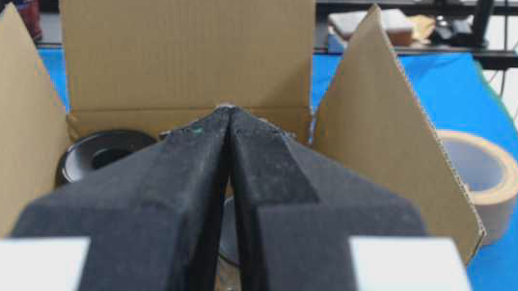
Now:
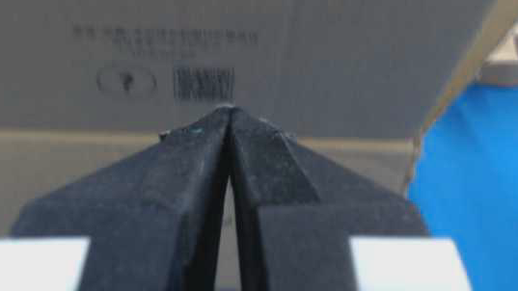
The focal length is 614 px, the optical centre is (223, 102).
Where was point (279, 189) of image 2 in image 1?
on the gripper
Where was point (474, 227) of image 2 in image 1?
out of view
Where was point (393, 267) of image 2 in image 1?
on the gripper
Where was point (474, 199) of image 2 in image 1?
out of view
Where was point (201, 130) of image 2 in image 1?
on the gripper
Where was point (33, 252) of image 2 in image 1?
on the gripper
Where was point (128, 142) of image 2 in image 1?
out of view
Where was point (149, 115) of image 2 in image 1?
out of view
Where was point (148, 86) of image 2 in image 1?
out of view
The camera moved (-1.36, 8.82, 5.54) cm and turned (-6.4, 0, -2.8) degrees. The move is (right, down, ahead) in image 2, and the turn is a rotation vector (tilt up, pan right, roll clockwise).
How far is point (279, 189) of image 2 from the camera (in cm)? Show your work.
In image 1: it moves with the camera, so can't triangulate
Estimated depth ≈ 8.8 cm
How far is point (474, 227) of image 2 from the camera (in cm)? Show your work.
In image 1: out of view, so can't triangulate
Estimated depth ≈ 37.5 cm
